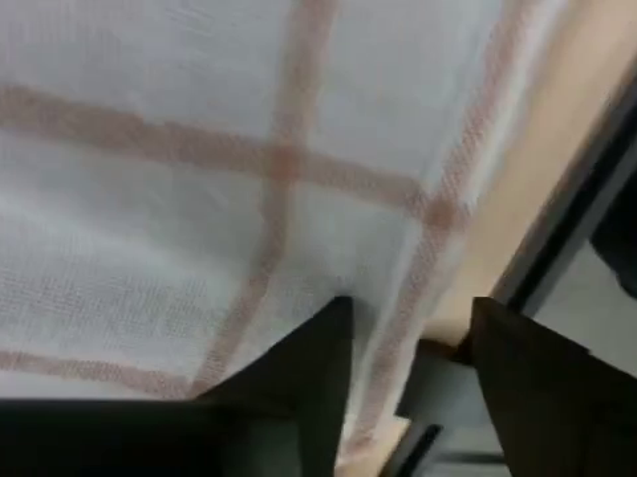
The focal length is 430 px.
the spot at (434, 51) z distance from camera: 8.9 centimetres
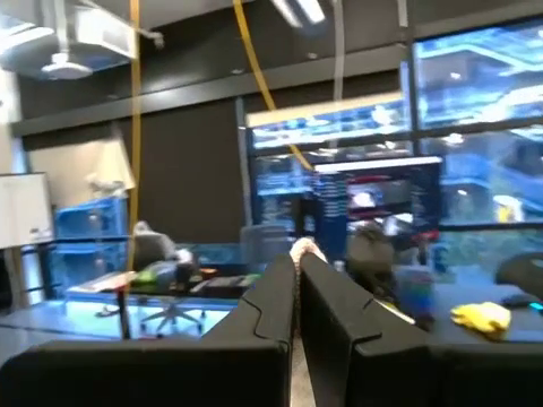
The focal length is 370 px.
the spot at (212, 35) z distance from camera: 291.2 centimetres
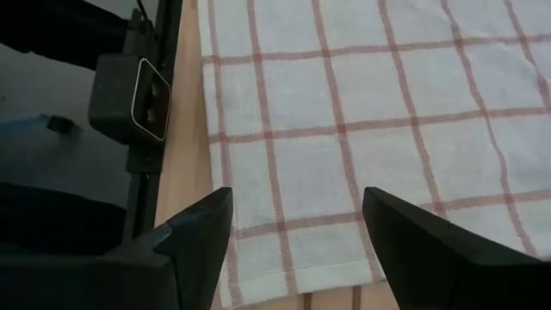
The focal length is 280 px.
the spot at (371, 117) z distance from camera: 20.9 centimetres
